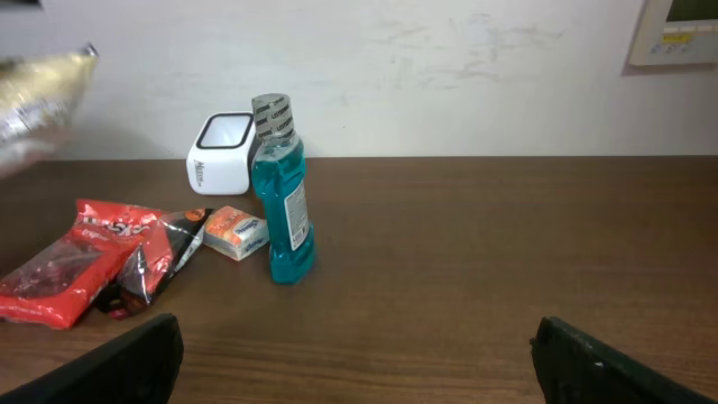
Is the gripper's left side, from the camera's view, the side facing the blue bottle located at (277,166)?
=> yes
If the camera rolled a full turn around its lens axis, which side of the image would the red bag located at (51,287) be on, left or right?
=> left
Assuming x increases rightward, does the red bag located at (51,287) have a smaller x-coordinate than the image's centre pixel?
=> yes
